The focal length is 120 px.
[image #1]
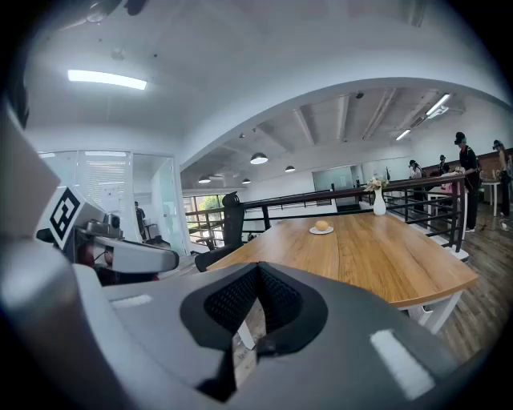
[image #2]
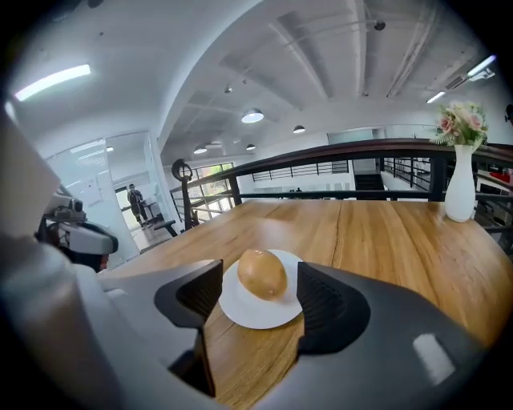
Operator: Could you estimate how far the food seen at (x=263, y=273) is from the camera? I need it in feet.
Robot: I'd estimate 0.4 ft.
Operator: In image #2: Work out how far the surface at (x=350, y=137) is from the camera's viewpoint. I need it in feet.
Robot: That's 13.7 ft.
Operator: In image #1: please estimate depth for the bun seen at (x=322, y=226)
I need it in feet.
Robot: I'd estimate 2.3 ft.
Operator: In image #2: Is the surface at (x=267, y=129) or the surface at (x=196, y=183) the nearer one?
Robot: Looks like the surface at (x=196, y=183).
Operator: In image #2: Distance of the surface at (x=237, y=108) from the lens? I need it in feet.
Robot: Estimated at 12.5 ft.
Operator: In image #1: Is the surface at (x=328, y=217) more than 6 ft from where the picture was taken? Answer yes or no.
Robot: no
